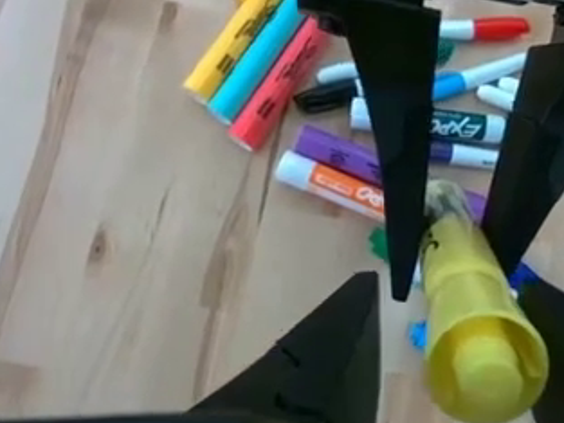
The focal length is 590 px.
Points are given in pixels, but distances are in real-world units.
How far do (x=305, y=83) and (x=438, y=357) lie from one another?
0.943 ft

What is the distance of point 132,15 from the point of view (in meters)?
0.37

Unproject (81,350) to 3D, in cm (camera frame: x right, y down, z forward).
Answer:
(-10.4, 7.4, 34.1)

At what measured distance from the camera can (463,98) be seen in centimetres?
34.8

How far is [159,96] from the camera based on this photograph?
363mm

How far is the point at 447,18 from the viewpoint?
0.36m

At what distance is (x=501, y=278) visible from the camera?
102 mm

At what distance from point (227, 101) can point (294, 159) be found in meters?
0.05

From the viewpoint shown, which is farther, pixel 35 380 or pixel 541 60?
pixel 35 380

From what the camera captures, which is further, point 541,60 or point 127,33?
point 127,33

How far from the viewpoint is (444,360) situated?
0.280 feet

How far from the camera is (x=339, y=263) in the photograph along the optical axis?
33.8 cm

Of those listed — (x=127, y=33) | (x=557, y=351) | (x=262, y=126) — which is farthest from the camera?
(x=127, y=33)

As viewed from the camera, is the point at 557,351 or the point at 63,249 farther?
the point at 63,249

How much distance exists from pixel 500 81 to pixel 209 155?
0.596 ft

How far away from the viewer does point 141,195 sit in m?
0.35

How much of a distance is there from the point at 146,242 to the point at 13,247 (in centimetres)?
7.0

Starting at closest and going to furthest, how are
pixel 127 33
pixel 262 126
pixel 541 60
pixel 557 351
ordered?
1. pixel 557 351
2. pixel 541 60
3. pixel 262 126
4. pixel 127 33

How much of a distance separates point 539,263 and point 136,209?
23.7 cm

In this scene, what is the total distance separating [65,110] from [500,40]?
26.5cm

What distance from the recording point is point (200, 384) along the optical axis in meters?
0.33

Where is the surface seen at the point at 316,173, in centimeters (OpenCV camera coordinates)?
(2.0, -2.1, 33.4)

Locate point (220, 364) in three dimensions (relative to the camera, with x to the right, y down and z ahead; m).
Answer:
(-0.032, 0.084, 0.334)
